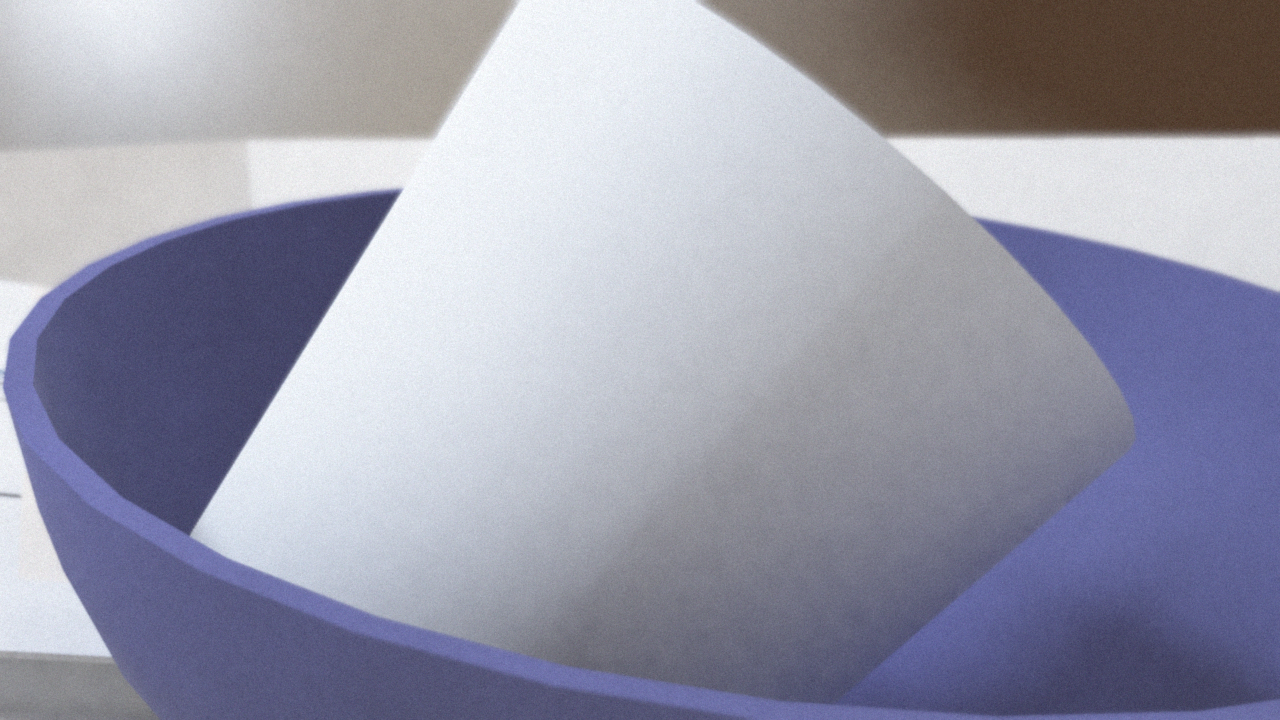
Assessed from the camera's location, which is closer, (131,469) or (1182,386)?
(131,469)

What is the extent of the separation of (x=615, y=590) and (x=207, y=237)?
11.4cm

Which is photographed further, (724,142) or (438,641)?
(724,142)

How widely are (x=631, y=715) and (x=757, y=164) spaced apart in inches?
2.08

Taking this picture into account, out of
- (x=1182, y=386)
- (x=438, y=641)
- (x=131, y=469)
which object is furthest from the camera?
(x=1182, y=386)

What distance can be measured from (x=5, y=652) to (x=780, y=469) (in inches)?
4.42

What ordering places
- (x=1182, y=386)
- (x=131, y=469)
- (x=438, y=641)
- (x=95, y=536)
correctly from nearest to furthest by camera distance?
(x=438, y=641), (x=95, y=536), (x=131, y=469), (x=1182, y=386)

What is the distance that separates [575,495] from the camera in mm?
138

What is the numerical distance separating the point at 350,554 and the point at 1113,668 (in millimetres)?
136

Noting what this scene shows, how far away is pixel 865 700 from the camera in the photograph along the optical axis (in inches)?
9.17

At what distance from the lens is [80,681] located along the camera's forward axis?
197 millimetres

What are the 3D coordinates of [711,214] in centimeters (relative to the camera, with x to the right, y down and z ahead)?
(0.7, -1.3, 13.6)

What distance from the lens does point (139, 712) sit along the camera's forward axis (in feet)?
0.660

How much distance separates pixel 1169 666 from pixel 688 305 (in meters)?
0.126

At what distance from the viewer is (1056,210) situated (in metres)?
0.331

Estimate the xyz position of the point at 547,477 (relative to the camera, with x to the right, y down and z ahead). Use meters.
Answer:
(-0.009, 0.011, 0.138)

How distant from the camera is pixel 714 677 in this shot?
14.5 centimetres

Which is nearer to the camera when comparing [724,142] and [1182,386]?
[724,142]

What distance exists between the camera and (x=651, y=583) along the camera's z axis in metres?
0.139

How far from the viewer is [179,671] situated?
0.430 ft

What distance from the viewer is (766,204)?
5.30 inches

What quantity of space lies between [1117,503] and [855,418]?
0.128 metres

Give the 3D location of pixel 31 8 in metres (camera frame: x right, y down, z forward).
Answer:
(-1.377, -0.795, 3.342)
